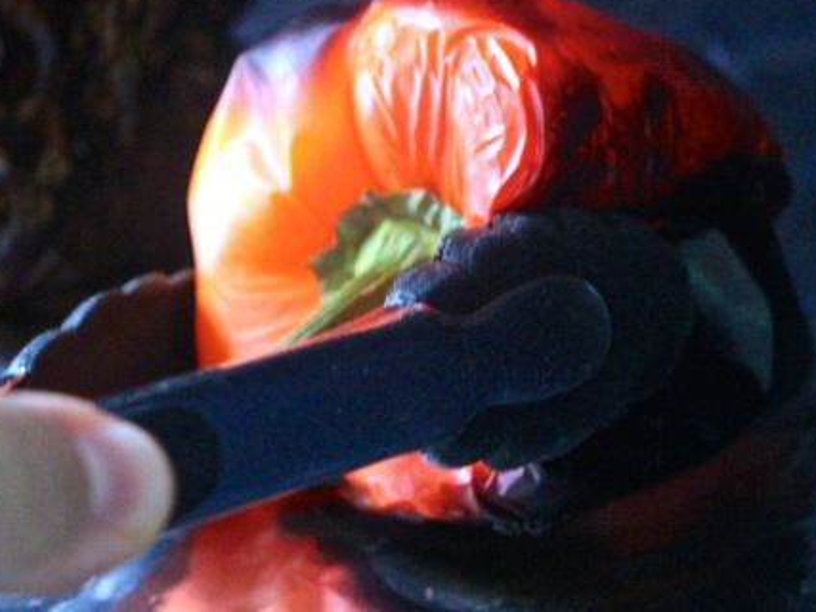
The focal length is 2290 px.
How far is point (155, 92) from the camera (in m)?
0.496
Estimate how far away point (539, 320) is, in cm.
31.7
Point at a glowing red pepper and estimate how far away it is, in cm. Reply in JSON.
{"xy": [442, 132], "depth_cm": 36.2}
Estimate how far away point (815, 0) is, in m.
0.494
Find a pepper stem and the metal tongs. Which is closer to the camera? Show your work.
Pepper stem: at (373, 253), depth ≈ 37.6 cm
Metal tongs: at (364, 394), depth ≈ 29.2 cm
Depths: 29.2 < 37.6
Answer: metal tongs
